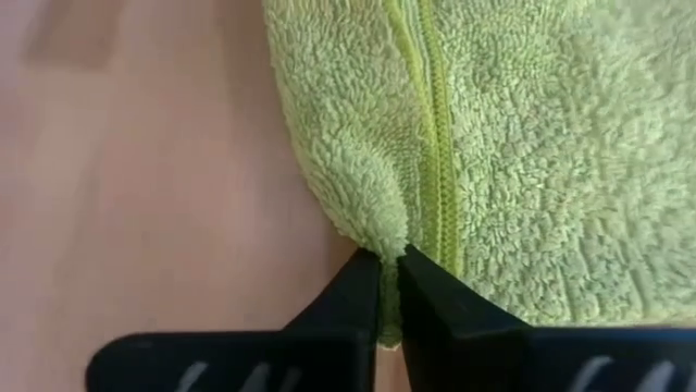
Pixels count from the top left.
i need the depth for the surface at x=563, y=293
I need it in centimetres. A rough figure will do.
About 11 cm from the camera.
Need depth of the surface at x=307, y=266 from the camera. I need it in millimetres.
It's about 101 mm away.
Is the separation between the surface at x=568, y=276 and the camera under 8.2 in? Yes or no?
yes
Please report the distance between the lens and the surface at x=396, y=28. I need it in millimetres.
112 mm.
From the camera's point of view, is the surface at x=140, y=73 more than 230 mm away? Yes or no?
no
